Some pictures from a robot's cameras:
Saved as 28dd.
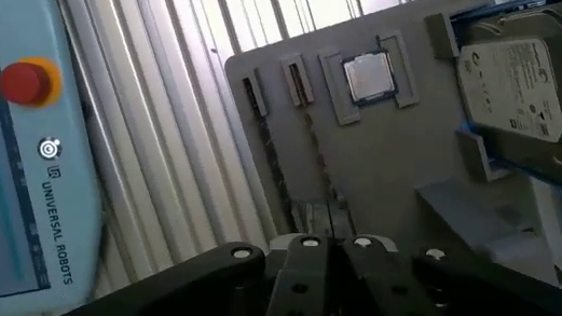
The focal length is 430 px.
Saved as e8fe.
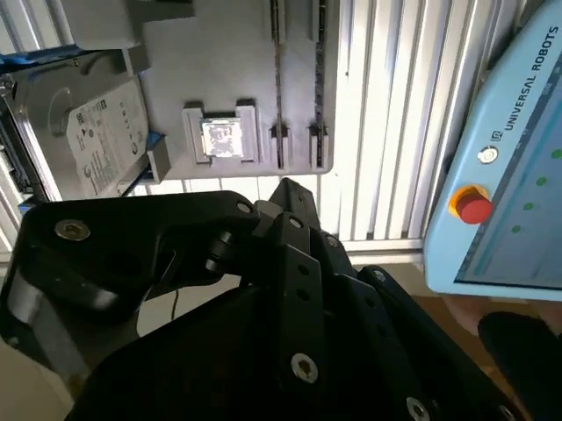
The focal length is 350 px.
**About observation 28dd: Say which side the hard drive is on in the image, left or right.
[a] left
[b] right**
b

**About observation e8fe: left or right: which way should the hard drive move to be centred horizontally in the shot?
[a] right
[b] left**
a

